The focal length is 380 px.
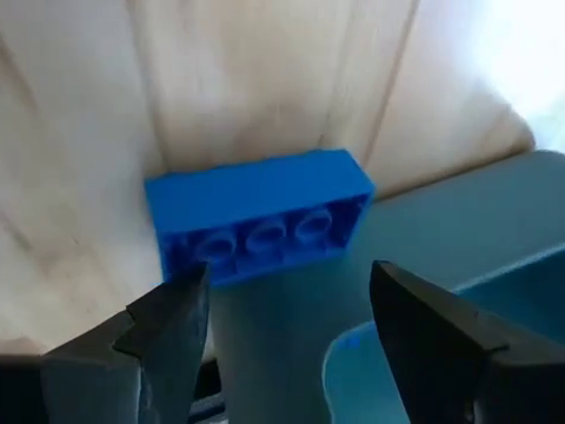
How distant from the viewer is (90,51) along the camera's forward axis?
0.075 metres

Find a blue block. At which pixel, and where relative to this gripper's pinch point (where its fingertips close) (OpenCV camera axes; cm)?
[259,230], offset (-0.9, -1.4, -0.2)

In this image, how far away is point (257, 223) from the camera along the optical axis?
10.8 centimetres

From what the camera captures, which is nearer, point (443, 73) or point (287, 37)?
point (287, 37)

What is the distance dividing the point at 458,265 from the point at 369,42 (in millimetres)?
78

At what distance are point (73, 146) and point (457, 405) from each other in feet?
0.322

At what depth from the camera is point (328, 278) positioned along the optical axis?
5.12 inches

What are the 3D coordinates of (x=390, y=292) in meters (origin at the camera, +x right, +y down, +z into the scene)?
(0.025, 0.019, 0.092)

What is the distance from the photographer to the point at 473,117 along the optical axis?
14.8cm

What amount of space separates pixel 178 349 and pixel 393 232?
3.70 inches

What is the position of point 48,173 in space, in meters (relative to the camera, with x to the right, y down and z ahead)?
(-0.059, -0.010, 0.092)

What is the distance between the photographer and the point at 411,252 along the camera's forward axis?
0.137 m

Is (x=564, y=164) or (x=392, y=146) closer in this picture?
(x=392, y=146)

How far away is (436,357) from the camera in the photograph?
0.245 ft

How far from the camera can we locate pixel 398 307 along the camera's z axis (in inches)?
3.48

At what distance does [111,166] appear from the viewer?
0.323 ft

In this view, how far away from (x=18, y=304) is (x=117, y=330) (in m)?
0.087

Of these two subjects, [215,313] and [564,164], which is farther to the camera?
[564,164]
